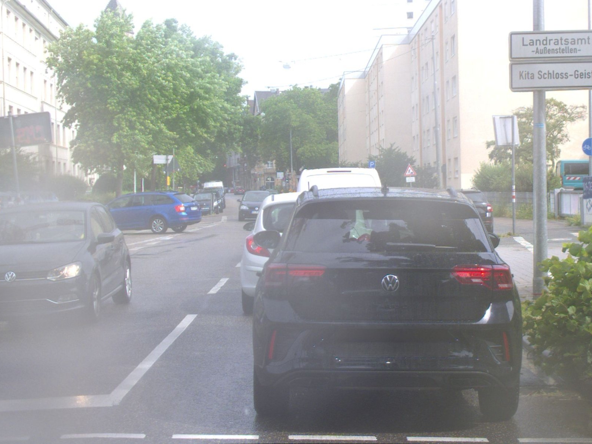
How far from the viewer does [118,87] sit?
2531 inches

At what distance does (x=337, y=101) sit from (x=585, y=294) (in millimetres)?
6563

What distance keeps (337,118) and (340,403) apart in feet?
27.8

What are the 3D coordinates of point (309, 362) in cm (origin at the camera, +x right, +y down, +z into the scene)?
(9, 87, 793)

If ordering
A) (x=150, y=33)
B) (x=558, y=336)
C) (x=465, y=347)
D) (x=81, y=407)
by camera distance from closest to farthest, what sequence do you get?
(x=465, y=347) → (x=81, y=407) → (x=558, y=336) → (x=150, y=33)

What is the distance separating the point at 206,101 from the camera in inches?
2594

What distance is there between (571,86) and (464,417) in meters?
8.35

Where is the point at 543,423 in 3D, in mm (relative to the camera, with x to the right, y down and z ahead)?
(1553, 1254, 7927)

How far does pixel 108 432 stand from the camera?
8.08 meters

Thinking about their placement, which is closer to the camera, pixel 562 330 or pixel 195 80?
pixel 562 330

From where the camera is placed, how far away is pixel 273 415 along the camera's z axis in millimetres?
7928

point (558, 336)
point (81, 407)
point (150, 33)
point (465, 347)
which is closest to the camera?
point (465, 347)

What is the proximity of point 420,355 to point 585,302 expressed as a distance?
2436 millimetres

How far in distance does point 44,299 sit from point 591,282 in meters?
7.22

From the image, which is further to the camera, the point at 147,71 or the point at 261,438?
the point at 147,71

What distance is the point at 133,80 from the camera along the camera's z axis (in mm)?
64589

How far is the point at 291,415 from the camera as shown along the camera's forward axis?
795cm

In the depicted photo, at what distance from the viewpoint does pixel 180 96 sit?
217 ft

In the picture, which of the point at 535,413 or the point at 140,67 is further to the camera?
the point at 140,67

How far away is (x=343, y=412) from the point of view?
7877 millimetres

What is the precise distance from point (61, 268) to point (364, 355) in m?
7.65

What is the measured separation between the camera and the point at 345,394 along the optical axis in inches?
313

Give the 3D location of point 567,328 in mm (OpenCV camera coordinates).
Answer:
(2127, 833, 9919)
